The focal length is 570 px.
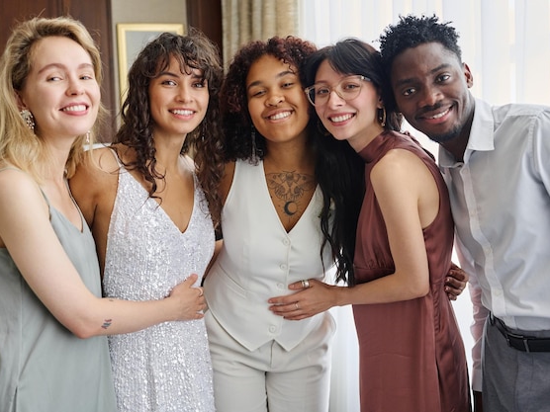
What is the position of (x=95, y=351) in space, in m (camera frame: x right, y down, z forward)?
(-0.46, 0.37, 1.46)

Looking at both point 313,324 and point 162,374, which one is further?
point 313,324

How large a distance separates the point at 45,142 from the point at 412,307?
3.58 feet

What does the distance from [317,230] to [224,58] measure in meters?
2.47

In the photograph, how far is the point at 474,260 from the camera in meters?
1.56

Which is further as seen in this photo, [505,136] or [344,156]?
[344,156]

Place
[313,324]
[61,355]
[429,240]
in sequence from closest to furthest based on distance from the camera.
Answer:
1. [61,355]
2. [429,240]
3. [313,324]

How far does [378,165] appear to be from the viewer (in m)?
1.55

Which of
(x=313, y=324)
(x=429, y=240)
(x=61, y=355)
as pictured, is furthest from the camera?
(x=313, y=324)

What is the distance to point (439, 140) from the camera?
59.0 inches

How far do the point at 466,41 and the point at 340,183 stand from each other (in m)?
0.70

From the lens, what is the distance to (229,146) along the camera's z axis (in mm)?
1963

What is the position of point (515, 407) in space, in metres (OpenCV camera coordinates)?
(0.60, 0.50, 1.43)

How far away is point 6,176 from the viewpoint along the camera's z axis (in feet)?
4.04

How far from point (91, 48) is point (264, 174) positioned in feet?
2.21

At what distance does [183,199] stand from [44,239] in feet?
1.81

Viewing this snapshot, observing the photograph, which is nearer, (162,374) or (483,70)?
(162,374)

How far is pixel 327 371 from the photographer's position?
198 centimetres

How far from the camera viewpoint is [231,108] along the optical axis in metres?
1.96

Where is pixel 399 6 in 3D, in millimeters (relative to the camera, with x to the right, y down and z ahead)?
(510, -821, 2368)

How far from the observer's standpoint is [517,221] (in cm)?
135

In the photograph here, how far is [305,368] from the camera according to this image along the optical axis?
1.92 meters

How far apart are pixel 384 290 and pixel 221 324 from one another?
1.91 ft
